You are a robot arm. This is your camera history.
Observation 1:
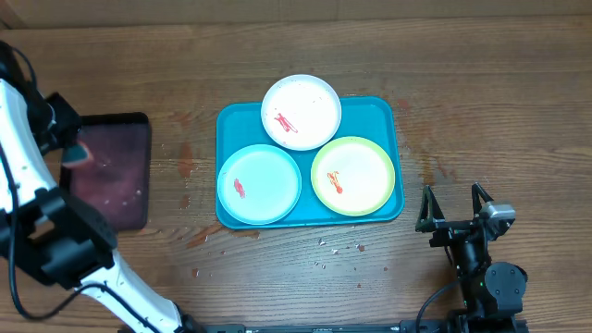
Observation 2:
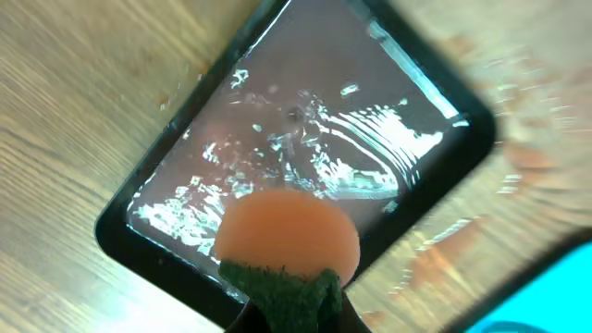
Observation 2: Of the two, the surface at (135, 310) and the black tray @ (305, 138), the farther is the surface at (135, 310).
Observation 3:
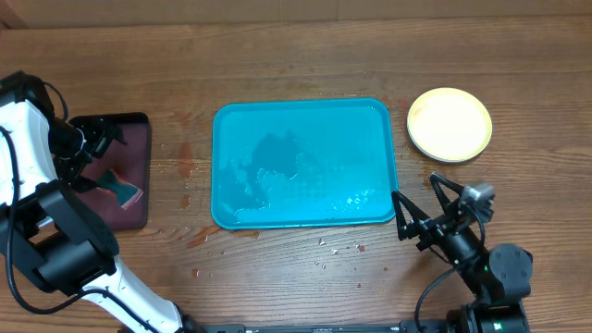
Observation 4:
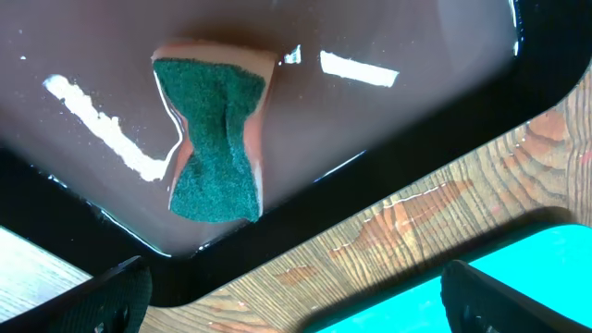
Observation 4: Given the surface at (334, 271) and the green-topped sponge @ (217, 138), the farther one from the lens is the surface at (334, 271).
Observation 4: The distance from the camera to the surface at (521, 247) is 26.7 centimetres.
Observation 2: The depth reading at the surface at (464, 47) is 22.5 centimetres.
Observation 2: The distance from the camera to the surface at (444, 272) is 28.8 centimetres.
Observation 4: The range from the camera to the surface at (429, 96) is 17.1 centimetres.
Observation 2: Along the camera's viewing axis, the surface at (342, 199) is 25.7 centimetres out.
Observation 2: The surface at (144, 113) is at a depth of 23.7 centimetres.
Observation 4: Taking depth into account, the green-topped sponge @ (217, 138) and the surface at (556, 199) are 27.2 centimetres apart.
